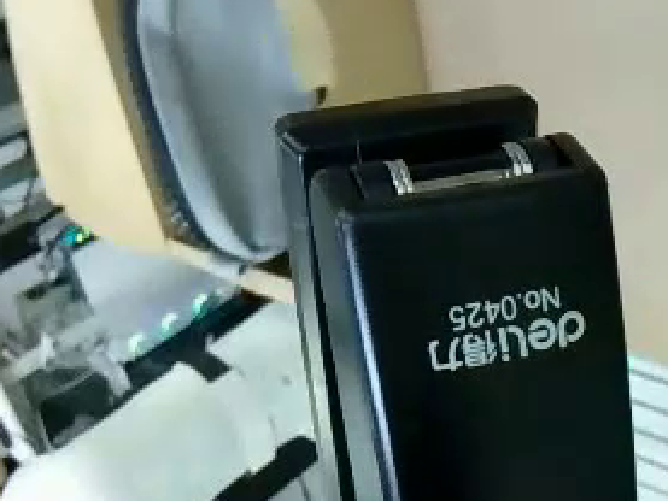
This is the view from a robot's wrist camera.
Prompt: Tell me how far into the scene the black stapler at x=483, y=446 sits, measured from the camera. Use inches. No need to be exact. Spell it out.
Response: four inches

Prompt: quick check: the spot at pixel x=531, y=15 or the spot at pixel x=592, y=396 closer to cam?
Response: the spot at pixel x=592, y=396

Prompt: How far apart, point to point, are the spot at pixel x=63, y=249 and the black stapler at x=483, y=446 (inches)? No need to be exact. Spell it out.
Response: ninety-eight inches

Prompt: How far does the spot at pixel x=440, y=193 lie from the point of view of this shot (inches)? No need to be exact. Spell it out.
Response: four inches

